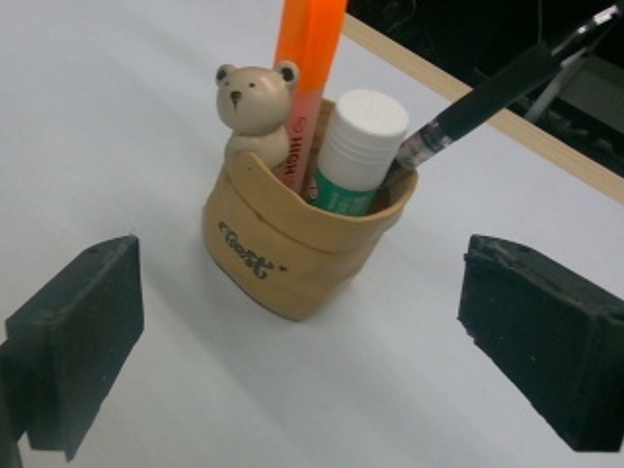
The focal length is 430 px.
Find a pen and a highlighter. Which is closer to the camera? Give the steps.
Pen: at (535, 67), depth ≈ 13.4 cm
Highlighter: at (312, 43), depth ≈ 16.0 cm
Depths: 13.4 < 16.0
Closer: pen
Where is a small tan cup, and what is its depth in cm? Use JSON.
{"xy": [289, 248], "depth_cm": 16.6}
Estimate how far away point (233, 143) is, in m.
0.161
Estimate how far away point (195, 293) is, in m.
0.205
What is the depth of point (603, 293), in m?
0.070
